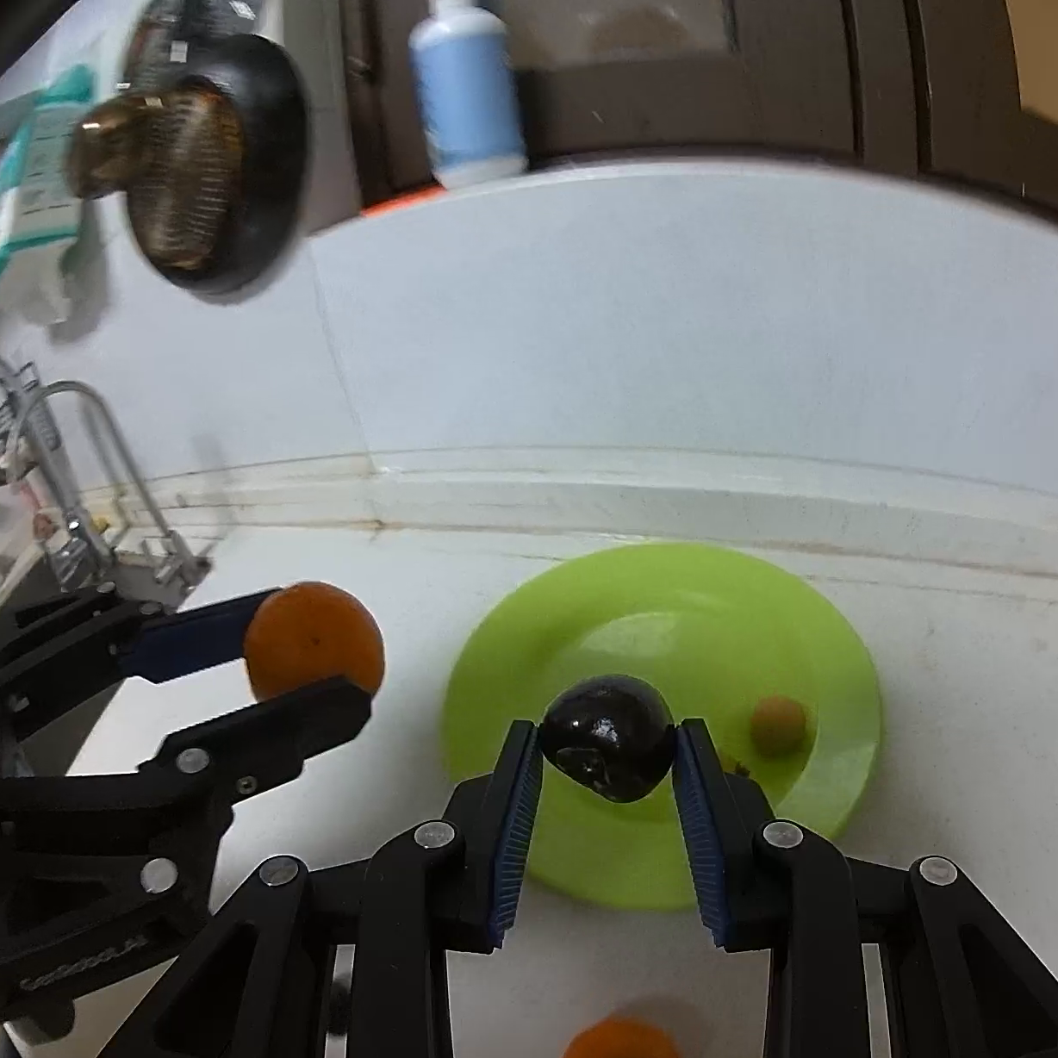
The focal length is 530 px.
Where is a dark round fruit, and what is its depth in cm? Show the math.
Location: (606, 731)
Edges: (583, 785), (641, 681)
Span in pixels = √((641 − 583)² + (785 − 681)²) = 119 px
Physical span ≈ 2.5 cm
Depth = focal length × physical span / span in pixels = 530 × 2.5 / 119 = 11.1 cm
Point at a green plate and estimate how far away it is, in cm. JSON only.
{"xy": [716, 626], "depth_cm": 29.2}
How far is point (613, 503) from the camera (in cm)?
35.6
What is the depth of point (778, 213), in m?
0.218
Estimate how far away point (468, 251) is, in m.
0.264
